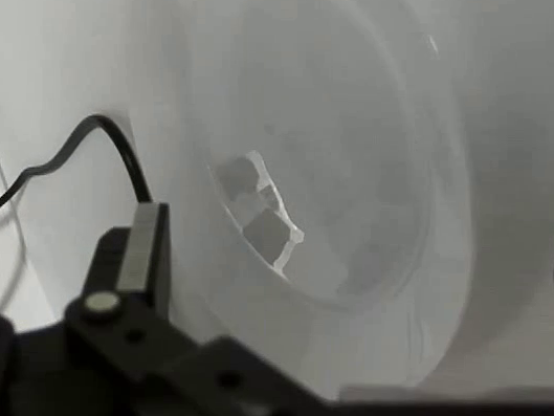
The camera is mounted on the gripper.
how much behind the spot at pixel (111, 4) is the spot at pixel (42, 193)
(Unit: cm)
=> Depth difference is 18.5 cm.
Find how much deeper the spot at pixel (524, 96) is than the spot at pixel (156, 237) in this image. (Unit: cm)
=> 4.3 cm.
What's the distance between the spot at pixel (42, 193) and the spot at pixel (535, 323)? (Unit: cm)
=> Around 41.0 cm, point to point.
